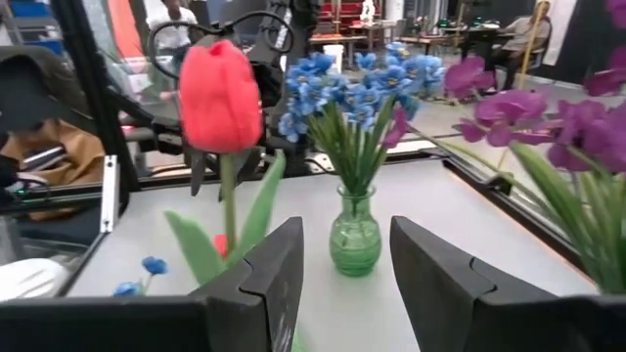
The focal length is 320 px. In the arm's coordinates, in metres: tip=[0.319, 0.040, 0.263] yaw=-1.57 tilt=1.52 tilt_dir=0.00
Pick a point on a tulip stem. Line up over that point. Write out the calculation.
Tulip stem: at (227, 169)
Spot straight below the gripper: below the image
Offset right in the image ≈ -0.050 m
Offset up in the image ≈ 0.038 m
Image right, in the arm's axes = (cos(yaw), sin(yaw)) = (cos(-1.57), sin(-1.57)) = (0.001, -1.000)
Image up, in the arm's axes = (-sin(yaw), cos(yaw)) = (1.000, 0.001)
Move = offset right × image right + offset up × image up = -0.050 × (0.001, -1.000) + 0.038 × (1.000, 0.001) = (0.038, 0.050) m
New position = tip + move = (0.319, 0.040) + (0.038, 0.050) = (0.357, 0.090) m
Distance to move = √(0.038² + 0.050²) = 0.063 m
Lined up before moving (within 0.02 m)? 0.063 ≥ 0.02, so no
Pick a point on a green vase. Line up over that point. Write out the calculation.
Green vase: at (355, 231)
Spot straight below the gripper: below the image
Offset right in the image ≈ 0.031 m
Offset up in the image ≈ 0.268 m
Image right, in the arm's axes = (cos(yaw), sin(yaw)) = (cos(-1.57), sin(-1.57)) = (0.001, -1.000)
Image up, in the arm's axes = (-sin(yaw), cos(yaw)) = (1.000, 0.001)
Move = offset right × image right + offset up × image up = 0.031 × (0.001, -1.000) + 0.268 × (1.000, 0.001) = (0.268, -0.031) m
New position = tip + move = (0.319, 0.040) + (0.268, -0.031) = (0.587, 0.009) m
Distance to move = √(0.268² + (-0.031)²) = 0.270 m
Lined up before moving (within 0.02 m)? 0.270 ≥ 0.02, so no
